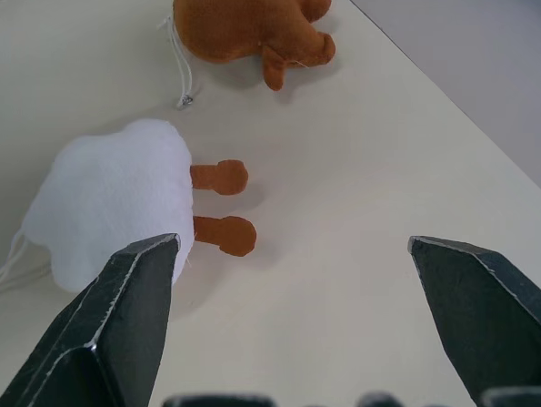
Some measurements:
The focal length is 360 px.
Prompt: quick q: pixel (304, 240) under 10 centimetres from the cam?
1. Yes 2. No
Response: 2.

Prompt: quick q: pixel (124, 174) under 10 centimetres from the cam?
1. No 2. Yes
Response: 1.

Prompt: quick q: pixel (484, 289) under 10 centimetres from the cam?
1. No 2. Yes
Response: 2.

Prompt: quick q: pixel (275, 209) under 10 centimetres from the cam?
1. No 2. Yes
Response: 1.

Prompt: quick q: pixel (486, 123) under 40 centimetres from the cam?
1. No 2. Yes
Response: 2.

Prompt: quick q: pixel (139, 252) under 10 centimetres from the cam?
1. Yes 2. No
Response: 1.

